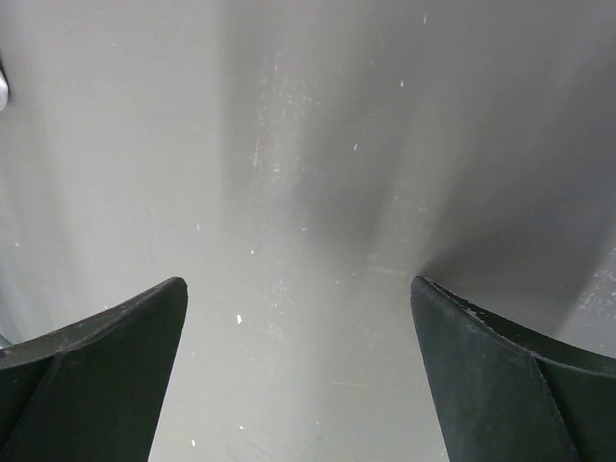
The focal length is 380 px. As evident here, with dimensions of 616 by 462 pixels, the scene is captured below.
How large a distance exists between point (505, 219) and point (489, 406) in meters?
0.061

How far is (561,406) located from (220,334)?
20.3cm

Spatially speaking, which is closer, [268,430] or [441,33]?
[441,33]

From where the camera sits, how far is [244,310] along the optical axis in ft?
0.705

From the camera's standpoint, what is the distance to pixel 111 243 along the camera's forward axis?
26.5cm

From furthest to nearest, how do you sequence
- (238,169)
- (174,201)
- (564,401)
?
1. (174,201)
2. (238,169)
3. (564,401)

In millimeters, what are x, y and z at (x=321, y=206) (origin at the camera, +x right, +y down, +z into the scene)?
(6, -12, 159)

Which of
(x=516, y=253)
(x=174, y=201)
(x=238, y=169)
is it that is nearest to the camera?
(x=516, y=253)

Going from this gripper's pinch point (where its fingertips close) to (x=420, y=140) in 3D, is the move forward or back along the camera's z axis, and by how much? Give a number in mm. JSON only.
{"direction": "back", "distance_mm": 22}

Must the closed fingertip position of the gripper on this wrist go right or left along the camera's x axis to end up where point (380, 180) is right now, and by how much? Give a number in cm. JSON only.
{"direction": "right", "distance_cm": 3.1}

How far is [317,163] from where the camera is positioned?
0.497 feet

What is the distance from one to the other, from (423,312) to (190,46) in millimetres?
145

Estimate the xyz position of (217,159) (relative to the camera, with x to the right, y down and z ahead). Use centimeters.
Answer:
(-4.3, -3.6, 17.9)

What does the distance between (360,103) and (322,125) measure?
0.018 m

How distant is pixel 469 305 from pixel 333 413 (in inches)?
5.19

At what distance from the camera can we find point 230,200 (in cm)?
18.5

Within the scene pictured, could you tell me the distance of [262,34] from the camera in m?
0.141

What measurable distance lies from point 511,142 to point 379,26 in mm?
55

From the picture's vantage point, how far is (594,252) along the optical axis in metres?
0.114

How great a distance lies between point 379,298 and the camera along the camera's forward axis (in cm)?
16.3

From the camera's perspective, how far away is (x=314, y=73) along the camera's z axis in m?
0.137

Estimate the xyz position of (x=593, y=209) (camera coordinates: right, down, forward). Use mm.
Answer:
(84, -7, 110)

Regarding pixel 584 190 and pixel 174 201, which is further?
pixel 174 201

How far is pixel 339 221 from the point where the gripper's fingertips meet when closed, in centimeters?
3.1

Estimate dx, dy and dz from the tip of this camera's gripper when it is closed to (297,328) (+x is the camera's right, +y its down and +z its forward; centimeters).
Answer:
(-0.2, 2.9, 4.9)

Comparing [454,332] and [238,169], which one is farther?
[238,169]

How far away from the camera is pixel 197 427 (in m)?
0.315
